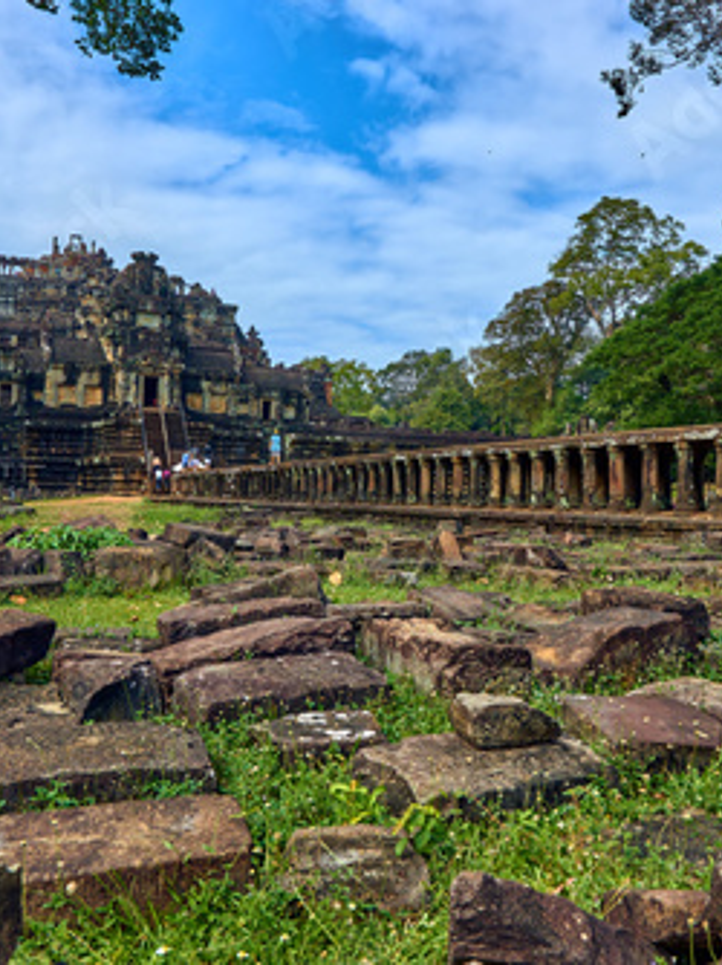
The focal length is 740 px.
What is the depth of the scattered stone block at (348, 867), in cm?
168.1
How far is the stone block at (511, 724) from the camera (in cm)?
220.7
